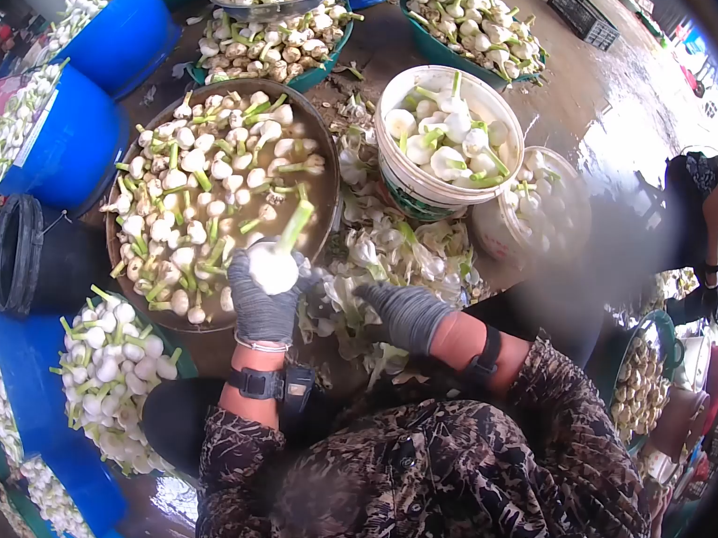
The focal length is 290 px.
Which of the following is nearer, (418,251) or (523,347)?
(523,347)

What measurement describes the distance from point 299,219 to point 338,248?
404 mm

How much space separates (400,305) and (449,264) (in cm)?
37.8

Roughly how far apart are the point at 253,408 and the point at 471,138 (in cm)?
53.7

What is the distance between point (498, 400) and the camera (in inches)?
11.72

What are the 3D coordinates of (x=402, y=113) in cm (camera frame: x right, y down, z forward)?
(9.6, -31.7, 52.5)

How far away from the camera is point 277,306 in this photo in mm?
337

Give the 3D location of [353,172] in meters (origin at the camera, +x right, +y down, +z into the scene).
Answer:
(-0.011, -0.245, 0.708)

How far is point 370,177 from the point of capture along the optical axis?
72.3 cm

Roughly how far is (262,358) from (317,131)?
48.6 centimetres

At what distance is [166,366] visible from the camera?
0.533 metres

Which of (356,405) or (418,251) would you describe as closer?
(356,405)

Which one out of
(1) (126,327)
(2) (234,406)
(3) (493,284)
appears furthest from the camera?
(3) (493,284)

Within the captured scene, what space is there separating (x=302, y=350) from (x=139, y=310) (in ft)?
1.425

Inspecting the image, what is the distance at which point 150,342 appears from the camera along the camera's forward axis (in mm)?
528

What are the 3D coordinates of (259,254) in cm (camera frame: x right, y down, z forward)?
(-11.4, -1.7, 31.7)

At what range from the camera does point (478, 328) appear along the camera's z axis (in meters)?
0.322

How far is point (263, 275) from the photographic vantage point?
319 mm

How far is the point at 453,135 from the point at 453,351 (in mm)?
386

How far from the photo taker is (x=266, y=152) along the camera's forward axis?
58.9 centimetres

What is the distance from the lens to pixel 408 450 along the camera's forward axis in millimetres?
228

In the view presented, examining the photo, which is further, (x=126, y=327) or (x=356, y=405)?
(x=126, y=327)

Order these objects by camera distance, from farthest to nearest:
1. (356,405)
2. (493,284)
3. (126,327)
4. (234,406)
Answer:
(493,284) > (126,327) > (356,405) > (234,406)
